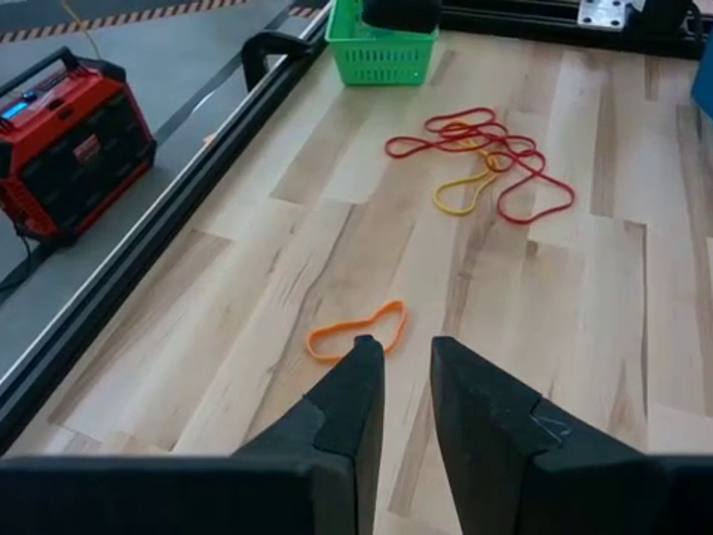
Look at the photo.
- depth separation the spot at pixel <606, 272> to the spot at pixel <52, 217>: 43.3 inches
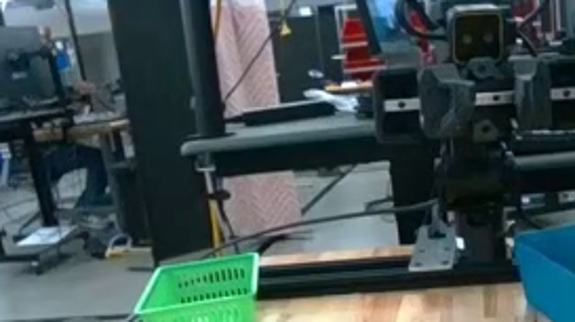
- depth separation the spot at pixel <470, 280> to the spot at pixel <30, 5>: 192.9 inches
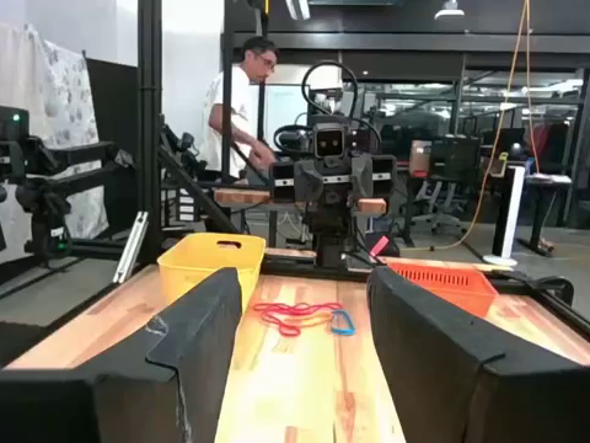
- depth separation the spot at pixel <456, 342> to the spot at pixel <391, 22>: 147.0 inches
